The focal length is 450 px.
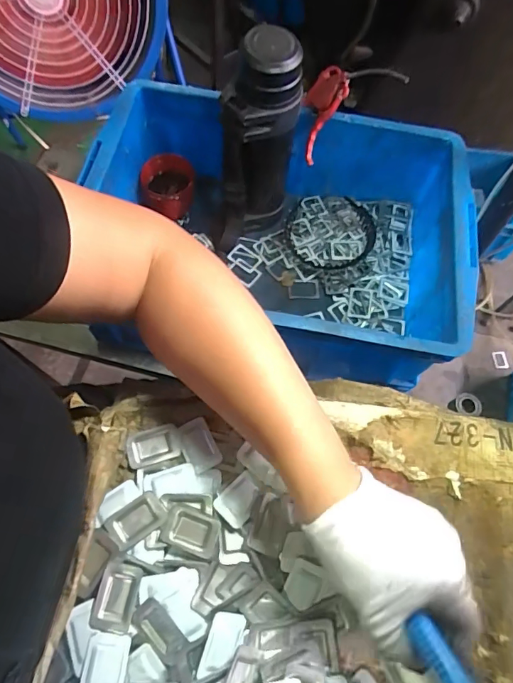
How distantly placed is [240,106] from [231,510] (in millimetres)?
446

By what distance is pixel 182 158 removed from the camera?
70.9 cm

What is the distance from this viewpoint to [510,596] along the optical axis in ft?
0.986

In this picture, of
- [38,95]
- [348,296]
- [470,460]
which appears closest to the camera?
[470,460]

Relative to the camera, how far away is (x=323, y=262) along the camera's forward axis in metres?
0.715

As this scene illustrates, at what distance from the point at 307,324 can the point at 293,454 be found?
0.810 feet

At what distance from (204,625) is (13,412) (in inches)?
7.39

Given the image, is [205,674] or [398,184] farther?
[398,184]

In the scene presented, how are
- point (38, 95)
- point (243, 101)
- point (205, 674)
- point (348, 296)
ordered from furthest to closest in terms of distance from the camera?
point (38, 95) > point (348, 296) > point (243, 101) > point (205, 674)

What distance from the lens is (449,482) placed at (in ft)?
1.124

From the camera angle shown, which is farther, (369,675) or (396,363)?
(396,363)

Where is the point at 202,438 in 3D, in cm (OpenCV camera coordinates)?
(-4.3, 7.7, 35.4)

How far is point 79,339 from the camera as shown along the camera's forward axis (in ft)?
2.087

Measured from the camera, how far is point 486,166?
141.1 cm

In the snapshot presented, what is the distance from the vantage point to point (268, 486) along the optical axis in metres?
0.340

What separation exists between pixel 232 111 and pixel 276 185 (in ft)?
0.624

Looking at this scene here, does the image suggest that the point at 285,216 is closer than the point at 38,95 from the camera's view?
Yes

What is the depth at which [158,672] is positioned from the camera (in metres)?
0.289

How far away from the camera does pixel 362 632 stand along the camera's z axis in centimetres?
31.0

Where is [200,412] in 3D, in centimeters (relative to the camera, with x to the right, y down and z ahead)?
(-4.5, 5.6, 35.7)

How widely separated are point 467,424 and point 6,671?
1.101 ft

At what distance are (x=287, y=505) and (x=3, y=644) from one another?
0.185 m

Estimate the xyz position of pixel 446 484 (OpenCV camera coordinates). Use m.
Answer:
(0.145, 0.110, 0.342)
